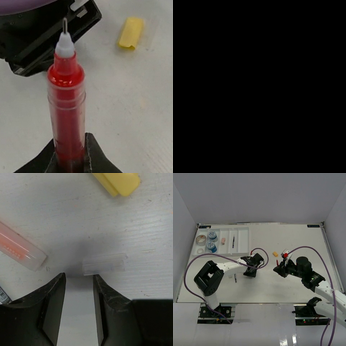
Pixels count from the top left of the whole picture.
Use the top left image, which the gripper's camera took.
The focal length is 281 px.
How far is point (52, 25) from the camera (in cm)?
23.5
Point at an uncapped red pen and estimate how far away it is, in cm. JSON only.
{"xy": [66, 97], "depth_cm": 7.3}
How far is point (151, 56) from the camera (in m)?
0.334
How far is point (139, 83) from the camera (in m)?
0.325
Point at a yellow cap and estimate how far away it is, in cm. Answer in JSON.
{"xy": [130, 32], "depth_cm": 33.2}
